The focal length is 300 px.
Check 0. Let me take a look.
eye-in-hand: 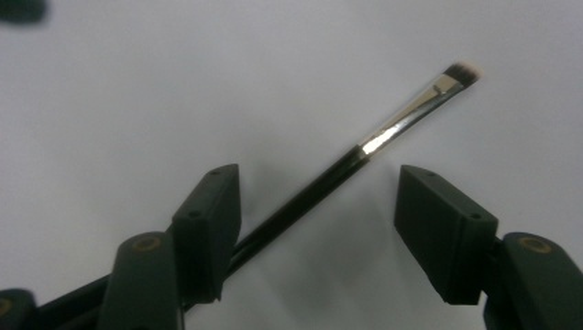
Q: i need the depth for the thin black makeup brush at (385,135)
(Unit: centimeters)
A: 11.5
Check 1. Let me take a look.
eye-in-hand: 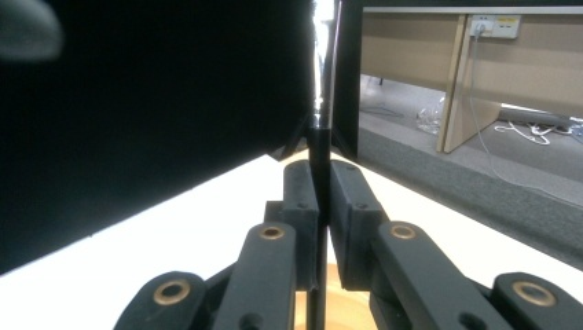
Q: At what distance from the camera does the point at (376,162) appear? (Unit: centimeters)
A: 183.8
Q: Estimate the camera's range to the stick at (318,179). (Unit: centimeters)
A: 9.4
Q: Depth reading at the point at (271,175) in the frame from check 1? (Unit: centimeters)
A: 41.5
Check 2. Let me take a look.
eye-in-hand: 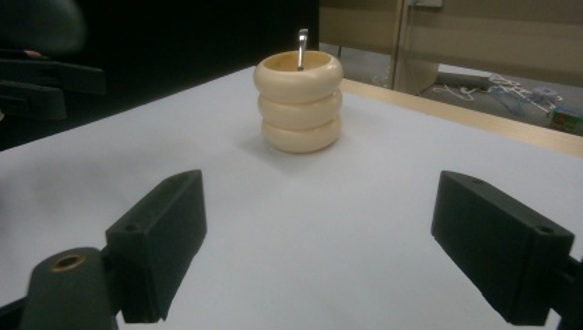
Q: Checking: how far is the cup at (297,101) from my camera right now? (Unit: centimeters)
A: 32.2
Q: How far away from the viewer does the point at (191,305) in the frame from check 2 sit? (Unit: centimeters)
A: 21.7
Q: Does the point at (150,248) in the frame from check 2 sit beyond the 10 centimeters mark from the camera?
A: nope
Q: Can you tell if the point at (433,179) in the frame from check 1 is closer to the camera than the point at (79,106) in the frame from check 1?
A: nope
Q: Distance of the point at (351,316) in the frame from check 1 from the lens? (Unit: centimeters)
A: 17.1
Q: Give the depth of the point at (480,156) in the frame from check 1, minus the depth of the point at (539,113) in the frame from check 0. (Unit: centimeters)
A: 150.7
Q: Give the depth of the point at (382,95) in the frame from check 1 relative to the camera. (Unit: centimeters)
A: 245.7
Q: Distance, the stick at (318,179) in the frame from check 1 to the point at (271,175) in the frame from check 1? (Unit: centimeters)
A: 32.4
